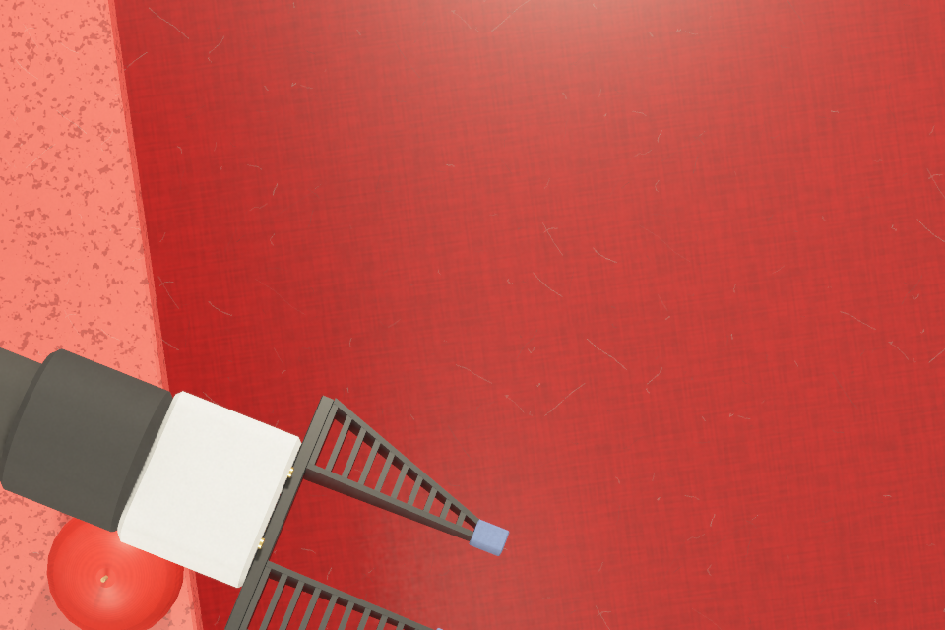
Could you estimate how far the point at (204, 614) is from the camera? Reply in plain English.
Estimated at 6.8 feet.

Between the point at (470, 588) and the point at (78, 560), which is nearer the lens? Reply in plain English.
The point at (78, 560), it seems.

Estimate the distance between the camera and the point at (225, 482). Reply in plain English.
Somewhere near 3.3 feet.

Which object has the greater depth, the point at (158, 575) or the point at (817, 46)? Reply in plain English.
The farther one is the point at (817, 46).

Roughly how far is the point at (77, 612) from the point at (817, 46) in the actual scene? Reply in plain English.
They're about 3.3 feet apart.

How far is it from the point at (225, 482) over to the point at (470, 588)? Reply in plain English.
approx 3.6 feet

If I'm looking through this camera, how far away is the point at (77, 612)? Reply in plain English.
Maybe 4.3 feet.

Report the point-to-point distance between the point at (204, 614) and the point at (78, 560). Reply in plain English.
That's roughly 2.6 feet.

